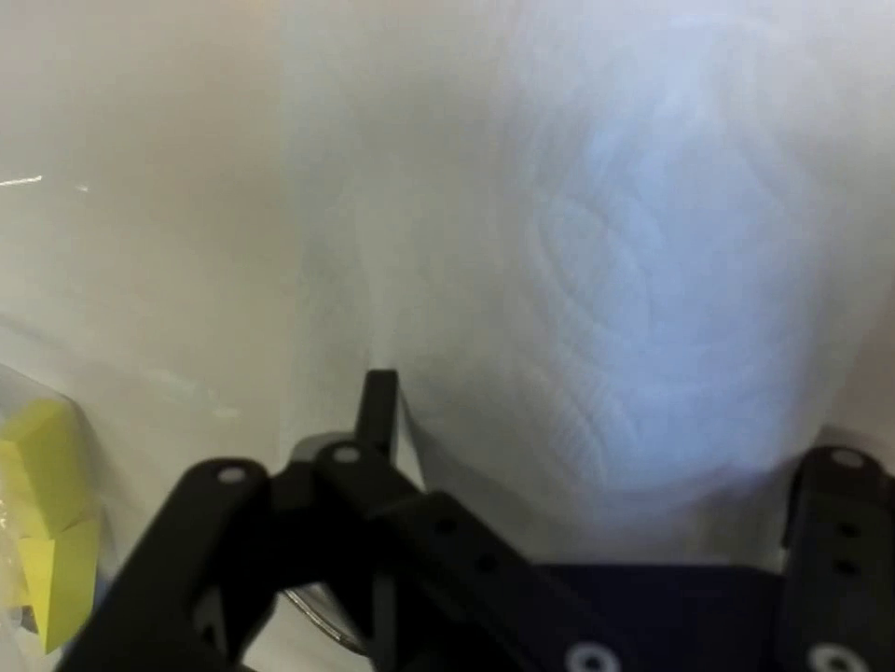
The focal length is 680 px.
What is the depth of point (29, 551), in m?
0.324
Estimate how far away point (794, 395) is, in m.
0.142
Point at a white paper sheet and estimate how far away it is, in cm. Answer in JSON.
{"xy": [618, 233], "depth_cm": 13.5}
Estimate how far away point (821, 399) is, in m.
0.148
